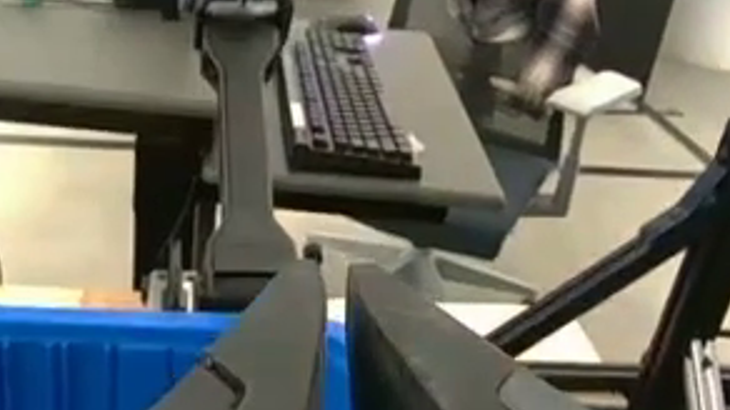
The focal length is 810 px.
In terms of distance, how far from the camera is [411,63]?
135.6 centimetres

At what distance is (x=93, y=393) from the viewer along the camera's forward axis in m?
0.47

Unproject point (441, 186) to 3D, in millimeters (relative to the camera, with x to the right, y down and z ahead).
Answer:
(88, -24, 994)

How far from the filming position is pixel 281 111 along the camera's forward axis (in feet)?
3.53

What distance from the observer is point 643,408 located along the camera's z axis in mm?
762

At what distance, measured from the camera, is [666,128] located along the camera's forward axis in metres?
3.79

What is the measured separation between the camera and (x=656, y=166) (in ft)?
11.21

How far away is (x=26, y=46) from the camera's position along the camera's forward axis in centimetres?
96.8

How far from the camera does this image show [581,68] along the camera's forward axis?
6.422 ft

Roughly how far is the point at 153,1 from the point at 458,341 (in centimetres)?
113.7

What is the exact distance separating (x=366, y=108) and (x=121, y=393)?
68.5 cm

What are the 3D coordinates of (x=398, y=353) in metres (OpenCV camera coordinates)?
(0.003, 0.014, 0.079)

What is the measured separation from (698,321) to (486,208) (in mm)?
328

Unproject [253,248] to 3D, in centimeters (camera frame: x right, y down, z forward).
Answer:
(-8.8, 3.4, 62.8)

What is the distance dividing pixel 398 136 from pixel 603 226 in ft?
6.61

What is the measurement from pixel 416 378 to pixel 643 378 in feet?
2.44

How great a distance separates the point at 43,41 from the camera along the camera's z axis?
993 millimetres
